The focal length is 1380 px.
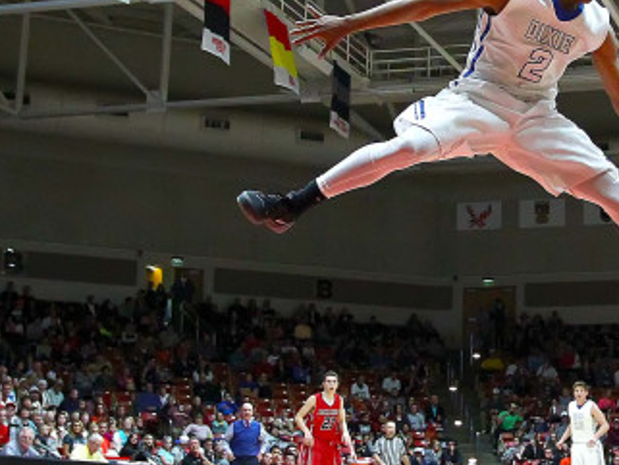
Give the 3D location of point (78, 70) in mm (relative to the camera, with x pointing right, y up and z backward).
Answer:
(-5181, 3707, -32297)

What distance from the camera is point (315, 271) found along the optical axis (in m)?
36.8

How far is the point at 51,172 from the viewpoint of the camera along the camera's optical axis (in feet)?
112

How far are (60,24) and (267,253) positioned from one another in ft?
27.3

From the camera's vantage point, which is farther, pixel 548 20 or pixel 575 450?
pixel 575 450

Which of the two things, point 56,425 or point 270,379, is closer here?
point 56,425

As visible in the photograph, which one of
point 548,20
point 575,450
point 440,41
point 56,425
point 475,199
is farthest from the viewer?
point 475,199

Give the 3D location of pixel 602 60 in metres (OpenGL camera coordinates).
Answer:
(1.23, 0.72, -5.69)

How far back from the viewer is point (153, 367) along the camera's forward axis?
99.9 ft

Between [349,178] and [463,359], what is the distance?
31060 mm

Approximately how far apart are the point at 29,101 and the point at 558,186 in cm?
2669

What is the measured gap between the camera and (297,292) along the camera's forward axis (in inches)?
1445

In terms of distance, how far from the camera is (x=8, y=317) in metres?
30.7

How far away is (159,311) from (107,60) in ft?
19.9

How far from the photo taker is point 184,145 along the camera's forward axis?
33396 mm

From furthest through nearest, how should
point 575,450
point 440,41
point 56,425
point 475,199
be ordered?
point 475,199 > point 440,41 > point 56,425 > point 575,450

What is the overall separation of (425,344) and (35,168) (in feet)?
35.2

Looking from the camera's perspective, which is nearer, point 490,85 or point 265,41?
point 490,85

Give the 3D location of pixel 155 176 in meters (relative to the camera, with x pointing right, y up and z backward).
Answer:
(-3.79, 1.43, -35.45)

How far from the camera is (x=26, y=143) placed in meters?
33.9

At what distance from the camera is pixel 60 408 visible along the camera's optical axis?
993 inches

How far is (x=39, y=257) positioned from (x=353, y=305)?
27.0 feet

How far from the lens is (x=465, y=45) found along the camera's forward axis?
3040 cm
